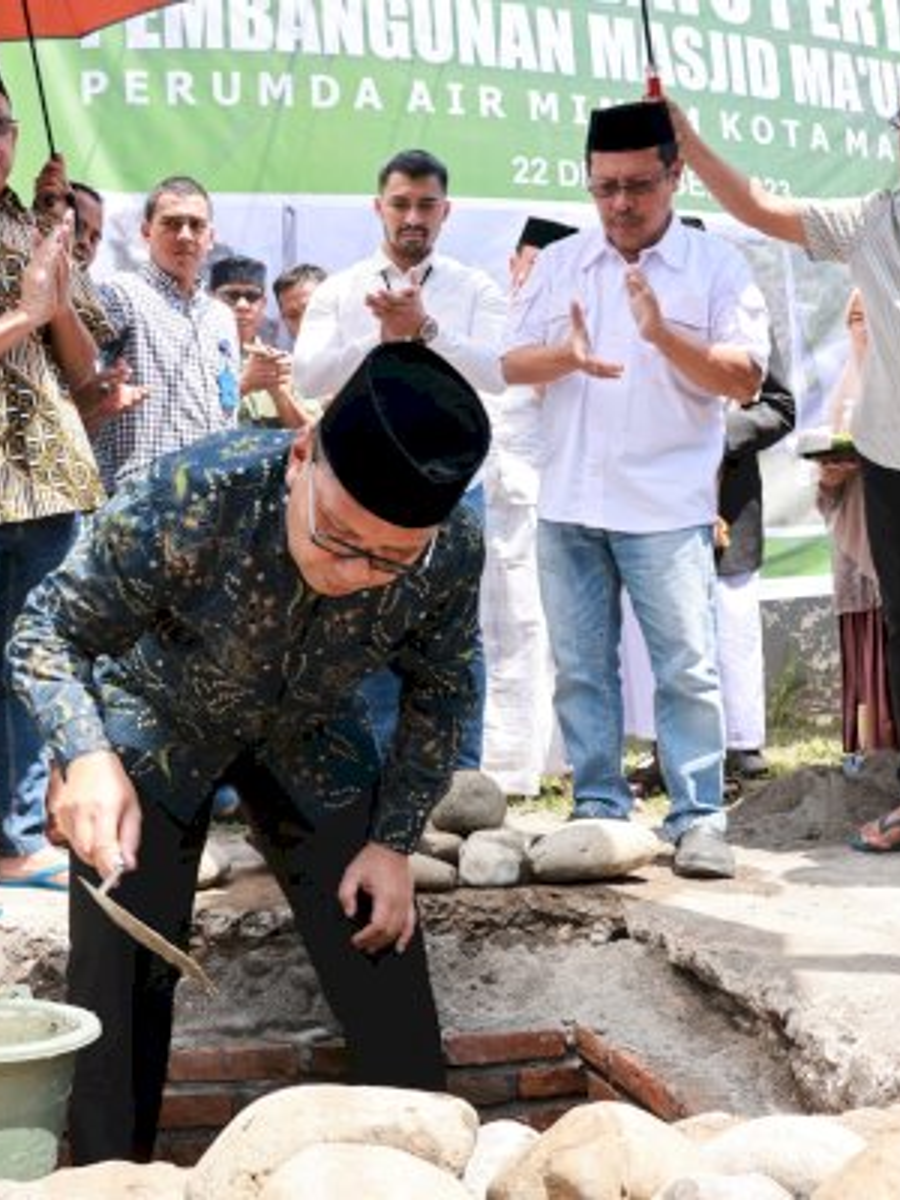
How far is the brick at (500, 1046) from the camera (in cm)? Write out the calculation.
Edges: (445, 1051), (570, 1044)
True span ≈ 29.7 cm
Span in pixels = sqrt((570 - 445)^2 + (1051 - 1044)^2) = 125 px
Focal length ≈ 1690 px
Distance = focal length * true span / span in pixels = 1690 * 29.7 / 125 = 401.5 cm
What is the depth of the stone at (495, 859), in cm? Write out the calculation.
Edges: (458, 859), (526, 859)
True span ≈ 18.0 cm
Span in pixels = 526 - 458 = 68 px
Distance = focal length * true span / span in pixels = 1690 * 18.0 / 68 = 447.4 cm
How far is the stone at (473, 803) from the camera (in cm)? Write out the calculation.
Edges: (432, 813), (506, 813)
True span ≈ 22.6 cm
Span in pixels = 506 - 432 = 74 px
Distance = focal length * true span / span in pixels = 1690 * 22.6 / 74 = 516.1 cm
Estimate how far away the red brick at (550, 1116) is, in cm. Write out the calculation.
Edges: (526, 1110), (582, 1103)
True span ≈ 13.4 cm
Span in pixels = sqrt((582 - 526)^2 + (1110 - 1103)^2) = 56 px
Distance = focal length * true span / span in pixels = 1690 * 13.4 / 56 = 404.4 cm
